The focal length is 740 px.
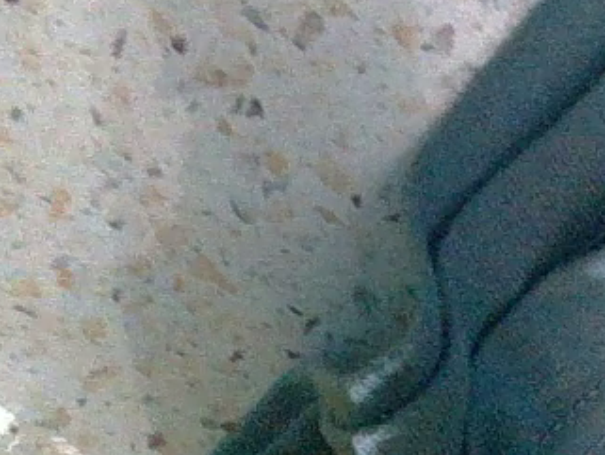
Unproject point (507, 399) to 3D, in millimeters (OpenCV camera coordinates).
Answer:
(26, 22, 89)

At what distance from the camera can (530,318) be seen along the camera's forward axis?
8.8 cm

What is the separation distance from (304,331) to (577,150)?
3.9 cm

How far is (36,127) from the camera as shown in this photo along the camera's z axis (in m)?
0.083

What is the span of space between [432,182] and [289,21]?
2.4 cm

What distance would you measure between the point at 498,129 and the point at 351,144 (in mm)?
17

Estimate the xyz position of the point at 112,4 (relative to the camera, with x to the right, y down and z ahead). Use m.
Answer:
(-0.019, -0.023, 0.081)

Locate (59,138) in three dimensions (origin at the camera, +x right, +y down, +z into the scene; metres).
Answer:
(-0.026, -0.009, 0.083)

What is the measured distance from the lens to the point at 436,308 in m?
0.086

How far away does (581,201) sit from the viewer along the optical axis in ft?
0.282

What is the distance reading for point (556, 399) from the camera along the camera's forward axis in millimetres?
90

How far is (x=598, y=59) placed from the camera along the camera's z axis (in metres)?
0.083

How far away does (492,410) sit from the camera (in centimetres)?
8.9

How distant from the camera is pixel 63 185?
84mm

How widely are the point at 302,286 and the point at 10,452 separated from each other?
1.53 inches

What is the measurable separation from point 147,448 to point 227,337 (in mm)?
17

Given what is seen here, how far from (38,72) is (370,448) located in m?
0.055

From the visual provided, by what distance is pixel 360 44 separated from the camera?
0.082 metres
